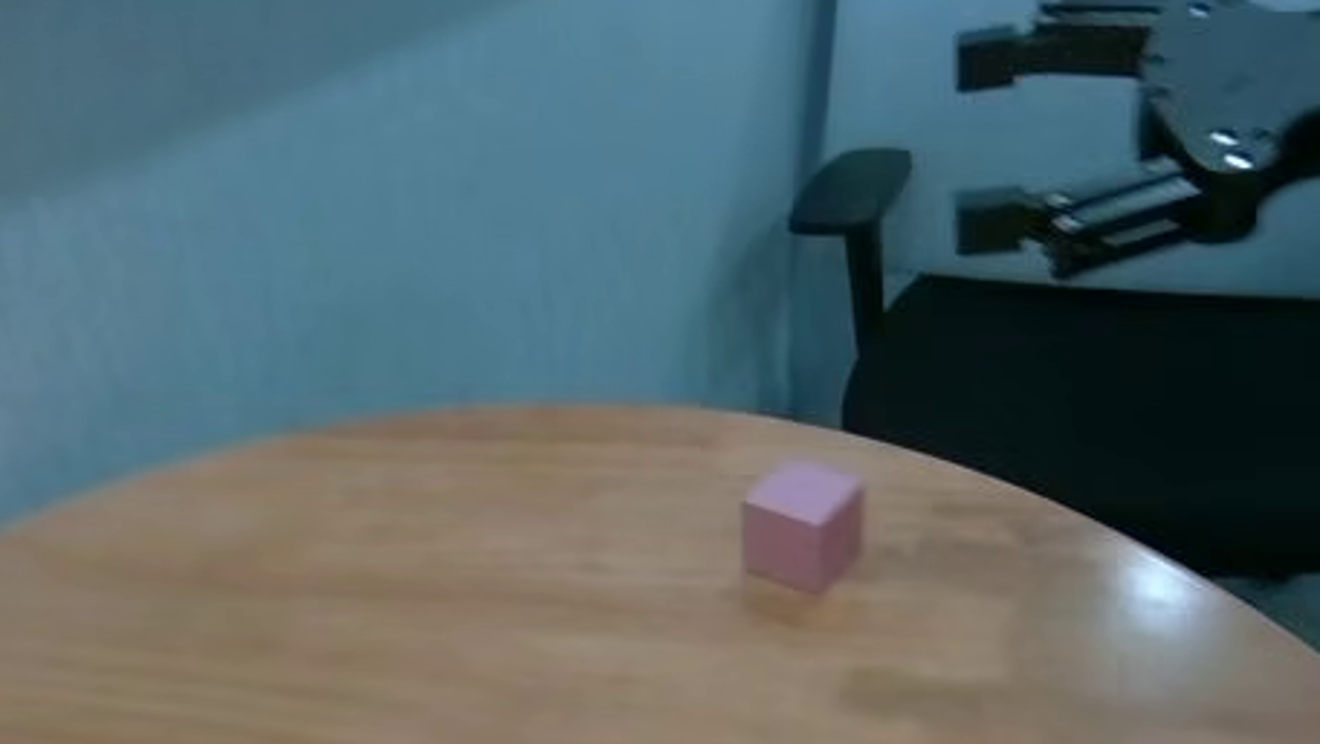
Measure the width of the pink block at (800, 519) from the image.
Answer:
Something like 4.2 centimeters.
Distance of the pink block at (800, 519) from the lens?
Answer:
Approximately 37.2 centimeters.
